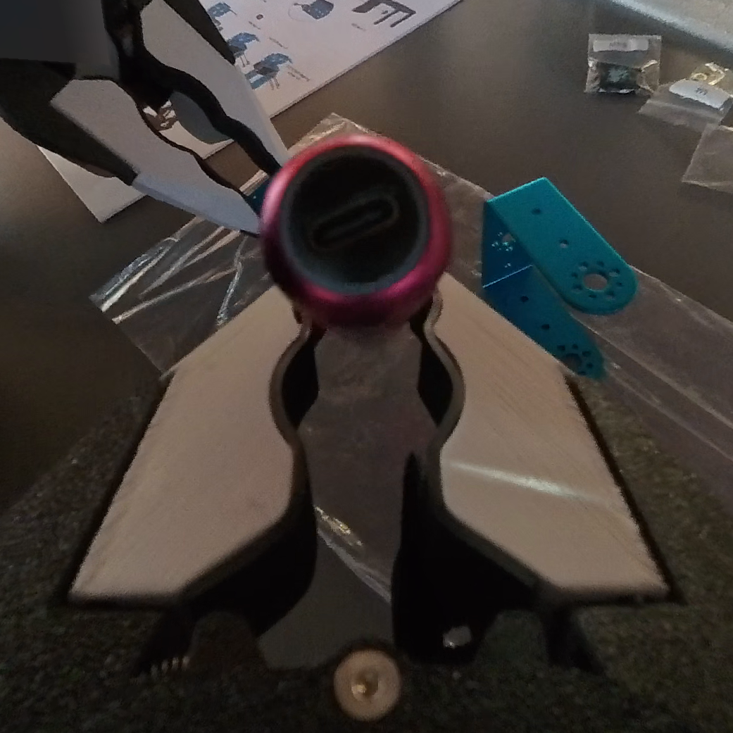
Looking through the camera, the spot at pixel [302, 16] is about 389 millimeters away.
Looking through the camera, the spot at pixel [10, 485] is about 242 millimeters away.
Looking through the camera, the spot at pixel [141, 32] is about 229 millimeters away.
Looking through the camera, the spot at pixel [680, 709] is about 56 millimeters away.
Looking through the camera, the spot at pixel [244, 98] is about 249 millimeters away.
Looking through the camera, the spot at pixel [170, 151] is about 236 millimeters away.
